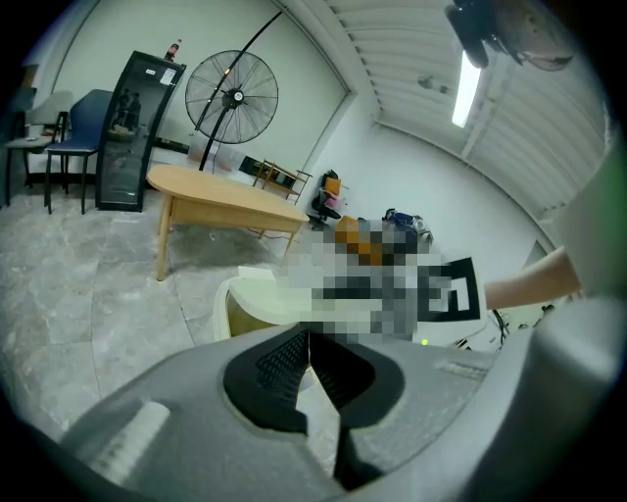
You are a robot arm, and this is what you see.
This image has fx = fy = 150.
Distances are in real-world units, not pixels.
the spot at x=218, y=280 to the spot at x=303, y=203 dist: 8 ft
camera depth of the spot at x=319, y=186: 9 ft
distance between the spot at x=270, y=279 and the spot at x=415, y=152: 12 ft
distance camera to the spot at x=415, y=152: 7 ft
